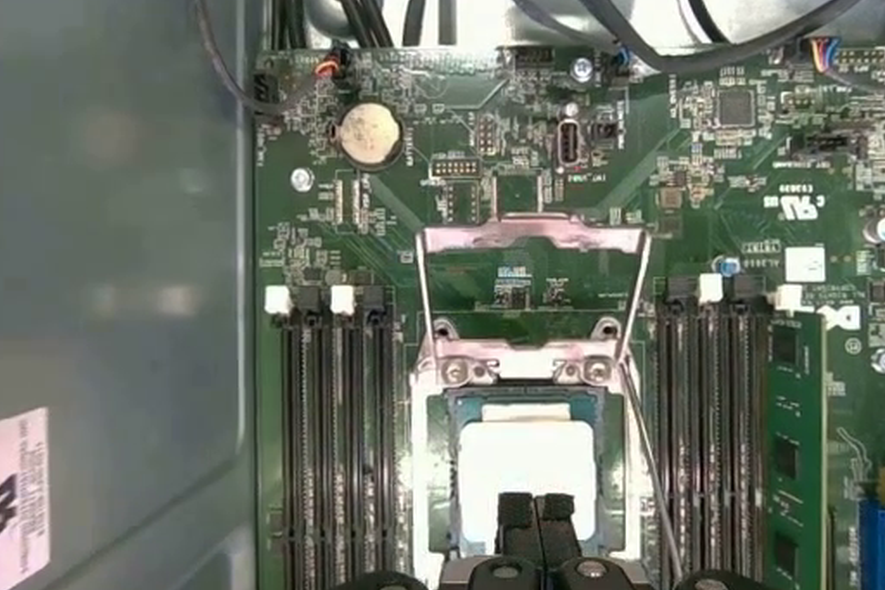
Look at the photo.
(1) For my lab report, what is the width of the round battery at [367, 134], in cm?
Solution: 2.1 cm
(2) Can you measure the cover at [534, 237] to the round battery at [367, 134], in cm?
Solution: 6.5 cm
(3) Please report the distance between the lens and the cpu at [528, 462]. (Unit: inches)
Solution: 8.6 in
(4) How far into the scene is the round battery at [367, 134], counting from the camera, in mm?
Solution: 225 mm
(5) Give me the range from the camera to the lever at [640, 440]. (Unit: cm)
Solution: 22.6 cm
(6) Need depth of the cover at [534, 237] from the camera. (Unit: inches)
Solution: 9.1 in
